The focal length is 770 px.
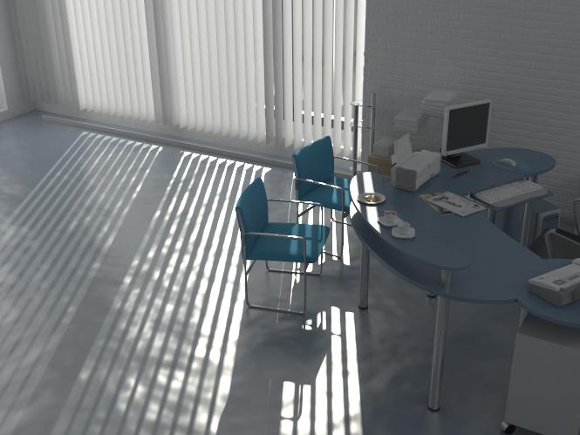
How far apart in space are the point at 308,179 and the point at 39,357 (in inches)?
88.6

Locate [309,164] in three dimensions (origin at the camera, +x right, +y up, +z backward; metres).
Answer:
(0.14, 0.39, -5.68)

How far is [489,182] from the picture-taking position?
489 centimetres

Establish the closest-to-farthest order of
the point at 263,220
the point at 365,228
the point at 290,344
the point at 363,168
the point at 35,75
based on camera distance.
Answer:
1. the point at 365,228
2. the point at 290,344
3. the point at 263,220
4. the point at 363,168
5. the point at 35,75

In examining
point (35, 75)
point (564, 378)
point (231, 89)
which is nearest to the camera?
point (564, 378)

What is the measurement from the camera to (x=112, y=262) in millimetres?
5574

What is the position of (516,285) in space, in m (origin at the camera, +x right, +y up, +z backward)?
(1.10, -0.33, -3.73)

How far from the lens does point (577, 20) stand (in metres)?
5.51

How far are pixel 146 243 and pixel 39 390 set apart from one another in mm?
1780

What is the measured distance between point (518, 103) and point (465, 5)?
0.85 meters

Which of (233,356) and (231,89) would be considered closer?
(233,356)

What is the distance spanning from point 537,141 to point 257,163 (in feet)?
8.52

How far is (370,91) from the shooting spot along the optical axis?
21.4ft

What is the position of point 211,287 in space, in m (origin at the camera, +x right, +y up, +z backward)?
(-0.53, -0.47, -5.25)

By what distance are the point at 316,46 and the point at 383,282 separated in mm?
2416

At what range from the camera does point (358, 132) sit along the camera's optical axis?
6872 mm

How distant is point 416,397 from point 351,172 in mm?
3248

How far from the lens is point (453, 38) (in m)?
6.01

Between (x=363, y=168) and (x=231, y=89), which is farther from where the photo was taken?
(x=231, y=89)

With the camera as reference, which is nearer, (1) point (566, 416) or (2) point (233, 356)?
(1) point (566, 416)

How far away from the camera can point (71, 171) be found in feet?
23.6

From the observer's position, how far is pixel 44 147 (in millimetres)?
7754

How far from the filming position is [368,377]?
170 inches
